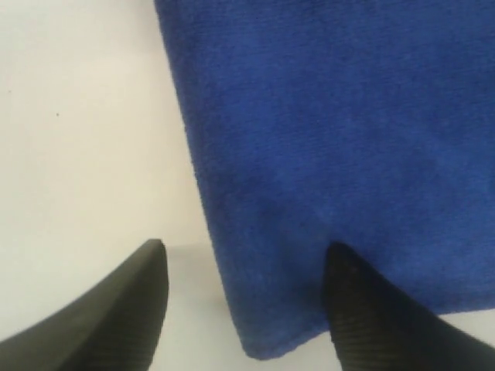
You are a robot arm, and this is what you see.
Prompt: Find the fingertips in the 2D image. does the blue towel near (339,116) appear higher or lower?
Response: The blue towel near (339,116) is higher in the 2D image.

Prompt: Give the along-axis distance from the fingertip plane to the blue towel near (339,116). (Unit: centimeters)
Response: The remaining forward travel before the fingers are even with the blue towel is 1.0 cm.

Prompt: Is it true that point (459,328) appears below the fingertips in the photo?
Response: Yes.

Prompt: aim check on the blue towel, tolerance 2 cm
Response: no

